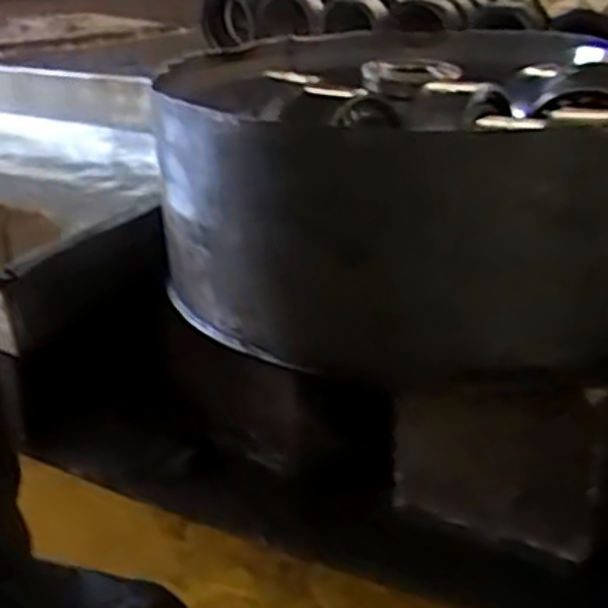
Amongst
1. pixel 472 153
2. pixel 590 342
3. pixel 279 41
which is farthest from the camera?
pixel 279 41

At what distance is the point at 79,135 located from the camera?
1.82 metres

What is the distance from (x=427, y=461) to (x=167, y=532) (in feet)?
0.85

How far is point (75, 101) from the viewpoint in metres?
1.81

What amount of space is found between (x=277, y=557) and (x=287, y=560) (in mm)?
11

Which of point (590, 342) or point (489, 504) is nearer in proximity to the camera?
point (590, 342)

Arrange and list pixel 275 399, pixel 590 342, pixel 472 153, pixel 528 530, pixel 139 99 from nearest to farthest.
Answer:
pixel 590 342
pixel 472 153
pixel 528 530
pixel 275 399
pixel 139 99

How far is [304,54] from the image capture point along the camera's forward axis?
1.13 m

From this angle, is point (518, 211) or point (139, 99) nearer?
point (518, 211)

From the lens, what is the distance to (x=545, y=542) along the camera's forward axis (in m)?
0.72

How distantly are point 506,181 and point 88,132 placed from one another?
4.515 ft

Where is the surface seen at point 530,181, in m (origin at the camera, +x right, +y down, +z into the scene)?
(0.161, -0.087, 0.589)

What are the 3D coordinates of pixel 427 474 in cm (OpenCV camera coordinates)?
(11.4, 15.8, 76.1)

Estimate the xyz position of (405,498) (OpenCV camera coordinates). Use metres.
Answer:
(0.096, 0.185, 0.784)

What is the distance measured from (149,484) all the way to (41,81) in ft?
3.97

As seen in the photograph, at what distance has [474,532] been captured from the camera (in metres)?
0.76

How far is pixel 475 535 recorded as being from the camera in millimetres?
758

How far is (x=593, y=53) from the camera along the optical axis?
0.83 meters

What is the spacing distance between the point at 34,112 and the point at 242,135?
1.36 metres

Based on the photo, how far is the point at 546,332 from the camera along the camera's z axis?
0.61 metres

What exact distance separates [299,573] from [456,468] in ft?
0.55

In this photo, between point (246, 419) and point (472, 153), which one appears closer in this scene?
point (472, 153)

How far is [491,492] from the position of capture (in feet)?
2.40
